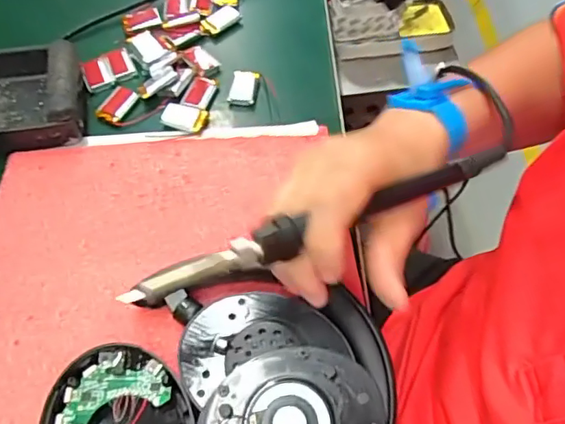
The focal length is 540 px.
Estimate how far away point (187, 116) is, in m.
0.397
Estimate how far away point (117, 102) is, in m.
0.408
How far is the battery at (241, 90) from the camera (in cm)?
41.5
